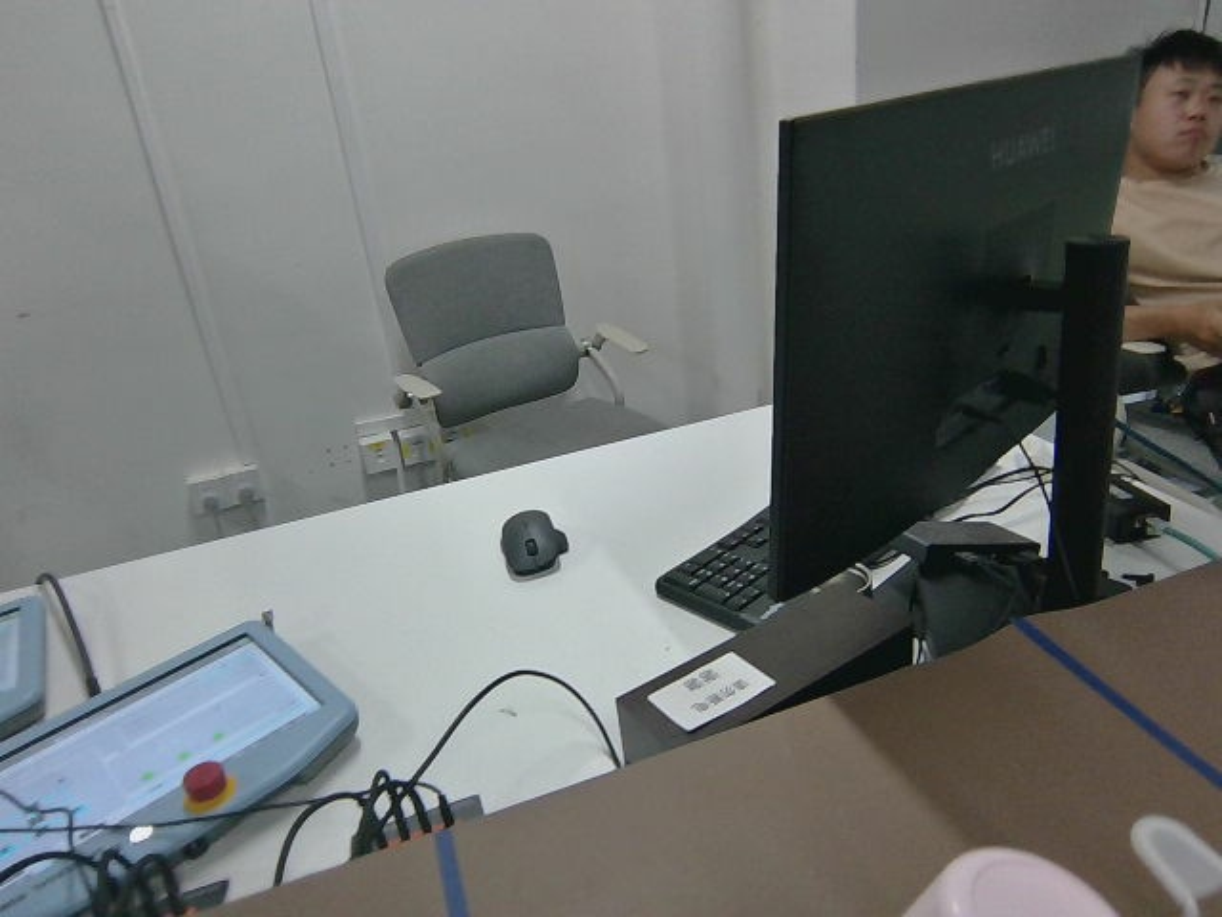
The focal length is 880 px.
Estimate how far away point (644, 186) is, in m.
2.401
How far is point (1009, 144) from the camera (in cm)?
61.9
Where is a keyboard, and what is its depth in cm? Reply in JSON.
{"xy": [718, 583], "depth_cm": 84.9}
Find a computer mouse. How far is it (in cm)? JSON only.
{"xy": [531, 543], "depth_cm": 94.1}
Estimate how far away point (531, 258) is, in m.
2.230
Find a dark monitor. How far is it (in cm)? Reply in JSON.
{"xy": [930, 209], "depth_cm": 56.7}
